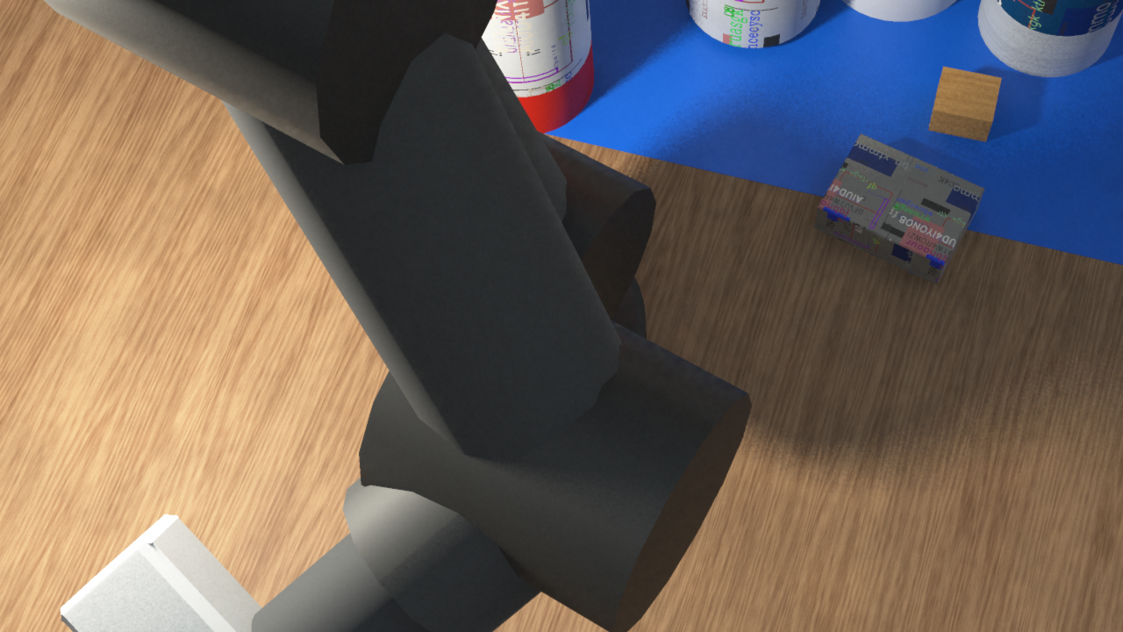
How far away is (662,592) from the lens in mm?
808

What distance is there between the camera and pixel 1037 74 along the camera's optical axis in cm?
92.1

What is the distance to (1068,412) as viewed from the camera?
0.836 meters

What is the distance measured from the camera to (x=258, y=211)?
0.916m

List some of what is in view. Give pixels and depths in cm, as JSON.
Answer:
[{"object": "block", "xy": [965, 104], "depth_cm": 89.3}]

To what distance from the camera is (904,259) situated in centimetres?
86.5

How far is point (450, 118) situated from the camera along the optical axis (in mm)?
470

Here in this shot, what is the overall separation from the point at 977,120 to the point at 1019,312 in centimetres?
11.0

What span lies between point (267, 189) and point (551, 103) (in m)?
0.169

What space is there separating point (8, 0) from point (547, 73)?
355 millimetres

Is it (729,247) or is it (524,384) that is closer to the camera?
(524,384)

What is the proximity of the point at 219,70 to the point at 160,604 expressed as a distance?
23.3 centimetres

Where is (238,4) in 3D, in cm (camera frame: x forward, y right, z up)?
(41.5, -8.3, 7.9)

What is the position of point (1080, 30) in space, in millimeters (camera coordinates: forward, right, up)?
(881, 281, 155)

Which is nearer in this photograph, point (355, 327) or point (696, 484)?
point (696, 484)

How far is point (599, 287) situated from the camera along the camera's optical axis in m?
0.738

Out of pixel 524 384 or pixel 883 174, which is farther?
pixel 883 174

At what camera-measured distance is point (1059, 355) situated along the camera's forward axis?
84.9 cm
